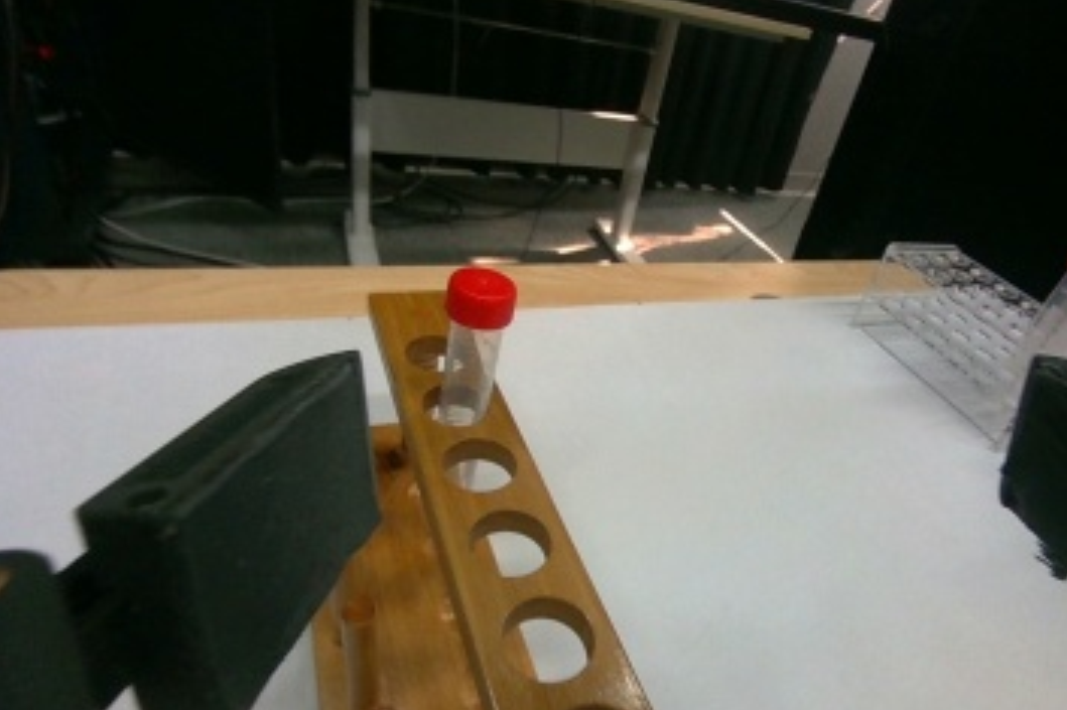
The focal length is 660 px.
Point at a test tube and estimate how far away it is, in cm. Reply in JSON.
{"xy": [482, 288], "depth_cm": 19.6}
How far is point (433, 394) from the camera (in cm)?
22.7
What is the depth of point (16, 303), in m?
0.367
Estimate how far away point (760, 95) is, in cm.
245.8
